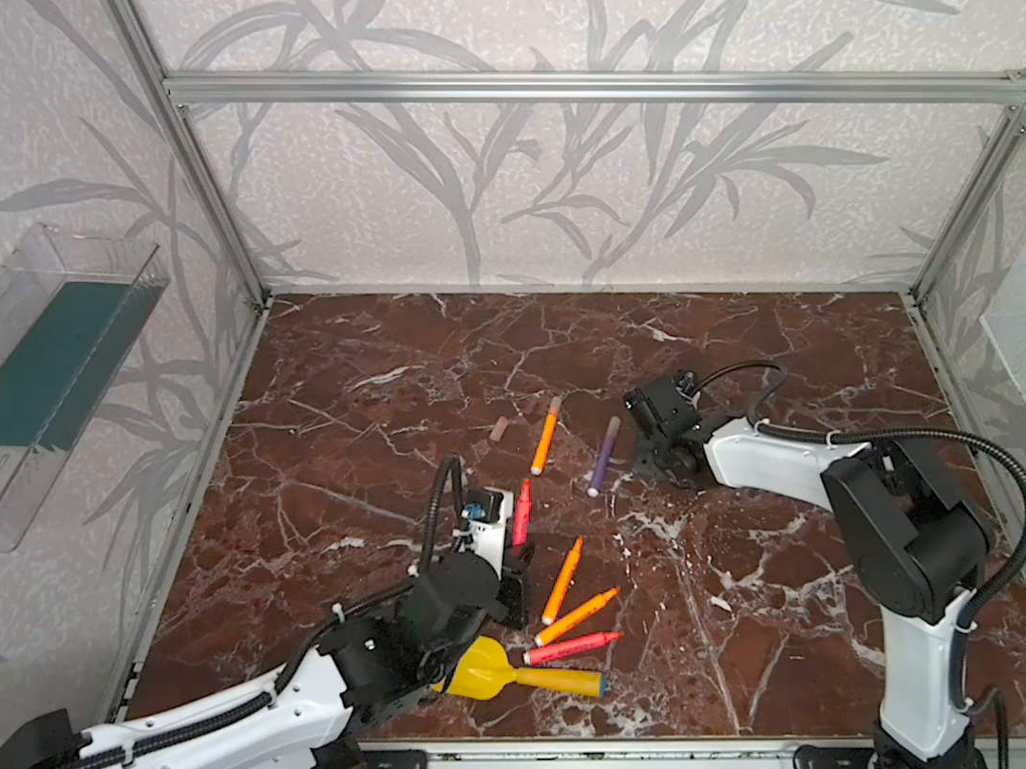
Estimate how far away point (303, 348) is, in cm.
115.9
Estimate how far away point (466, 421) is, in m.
1.071
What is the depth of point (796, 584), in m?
0.904
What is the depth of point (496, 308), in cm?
122.3
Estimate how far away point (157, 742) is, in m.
0.470
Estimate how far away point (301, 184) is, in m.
1.111
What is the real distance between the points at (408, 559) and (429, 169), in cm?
58.5
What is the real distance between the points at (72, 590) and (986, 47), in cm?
134.6
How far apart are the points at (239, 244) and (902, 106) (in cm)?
106.3
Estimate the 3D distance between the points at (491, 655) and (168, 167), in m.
0.818
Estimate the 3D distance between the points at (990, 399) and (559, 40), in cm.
86.5
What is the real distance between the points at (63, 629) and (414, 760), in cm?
43.3
